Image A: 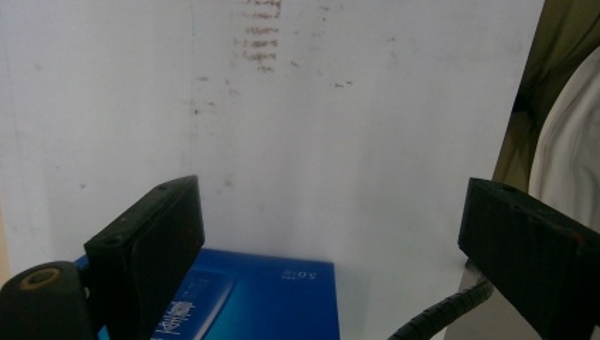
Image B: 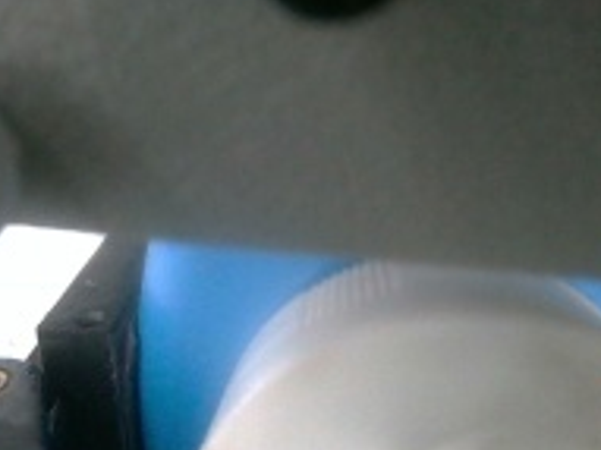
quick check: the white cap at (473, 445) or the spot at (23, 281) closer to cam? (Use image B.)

the white cap at (473, 445)

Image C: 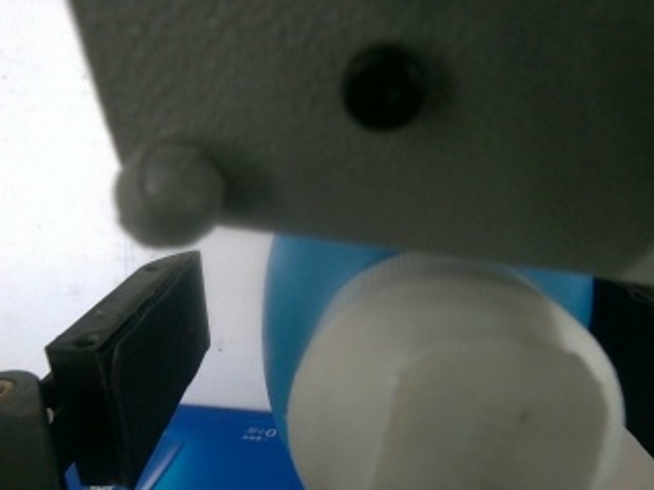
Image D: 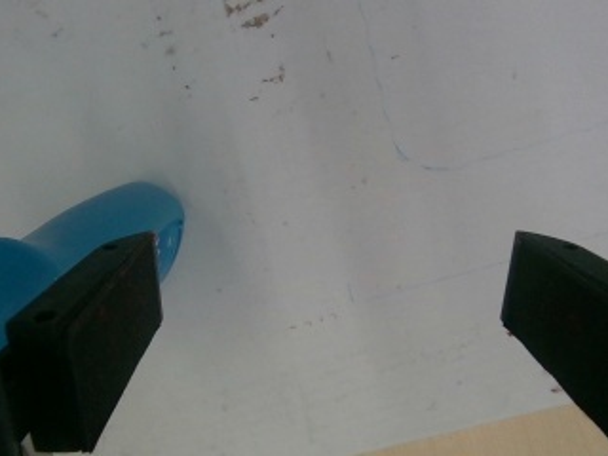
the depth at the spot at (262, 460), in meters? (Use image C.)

approximately 0.307 m

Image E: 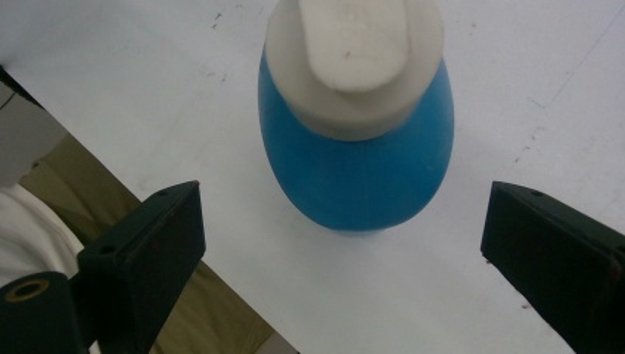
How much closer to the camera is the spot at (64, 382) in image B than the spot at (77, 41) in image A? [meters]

0.211 m

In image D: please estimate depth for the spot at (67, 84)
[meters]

approximately 0.247 m

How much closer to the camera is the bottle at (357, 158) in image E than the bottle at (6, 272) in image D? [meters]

0.047 m

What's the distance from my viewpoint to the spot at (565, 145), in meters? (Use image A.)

approximately 0.358 m

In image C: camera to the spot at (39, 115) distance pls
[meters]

approximately 0.327 m

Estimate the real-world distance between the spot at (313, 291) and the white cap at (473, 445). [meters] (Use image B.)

approximately 0.022 m

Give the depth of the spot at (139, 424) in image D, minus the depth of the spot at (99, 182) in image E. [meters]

-0.096 m

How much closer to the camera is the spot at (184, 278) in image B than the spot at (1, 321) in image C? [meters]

0.294 m

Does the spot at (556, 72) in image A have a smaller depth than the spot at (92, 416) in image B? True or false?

false

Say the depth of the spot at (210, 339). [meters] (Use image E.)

approximately 0.316 m

